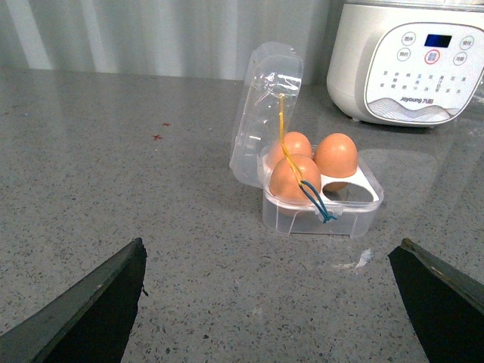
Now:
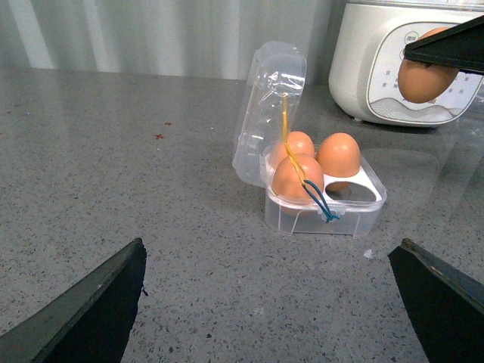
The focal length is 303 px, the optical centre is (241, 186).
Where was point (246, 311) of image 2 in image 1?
[243, 311]
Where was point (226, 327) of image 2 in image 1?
[223, 327]
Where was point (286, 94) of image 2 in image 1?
[282, 95]
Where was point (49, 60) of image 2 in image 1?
[47, 60]
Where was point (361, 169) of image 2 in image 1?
[358, 170]
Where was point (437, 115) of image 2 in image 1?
[435, 115]
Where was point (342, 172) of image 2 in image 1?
[339, 173]
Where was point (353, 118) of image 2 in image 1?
[351, 118]
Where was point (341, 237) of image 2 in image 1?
[338, 238]
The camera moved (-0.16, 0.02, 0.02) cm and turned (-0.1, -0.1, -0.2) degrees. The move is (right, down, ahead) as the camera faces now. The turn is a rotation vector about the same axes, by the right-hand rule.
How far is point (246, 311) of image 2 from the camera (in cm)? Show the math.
Same point in image 1: (243, 311)
Lens distortion: small
Corrected for the turn = (243, 311) rotated by (0.1, 0.1, 0.2) degrees = (243, 310)
Disparity in x = 243 - 246 = -3 px, too small to triangulate
Depth by eye: about 19.0 cm
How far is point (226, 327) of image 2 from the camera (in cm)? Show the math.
Same point in image 1: (223, 327)
Lens distortion: small
Corrected for the turn = (223, 327) rotated by (0.1, 0.1, 0.2) degrees = (223, 326)
Disparity in x = 223 - 226 = -3 px, too small to triangulate
Depth by eye: about 18.0 cm
